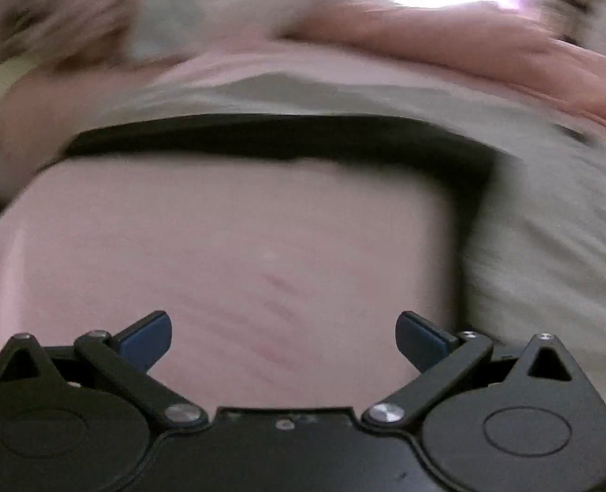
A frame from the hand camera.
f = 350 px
Roughly how much farther back than the surface at (417, 342) is the surface at (49, 182) (metres)?
=> 0.148 m
What's the range from the camera to the surface at (458, 383) (metres)?
=> 0.076 m
From where the camera stands, is the surface at (136, 43) or the surface at (417, 116) closer?
=> the surface at (417, 116)
Depth to the surface at (356, 46), please. (Unit: metres)
=> 0.680 m
For the log: distance between the surface at (356, 46) and the surface at (417, 342) (metres)?
=> 0.738 m
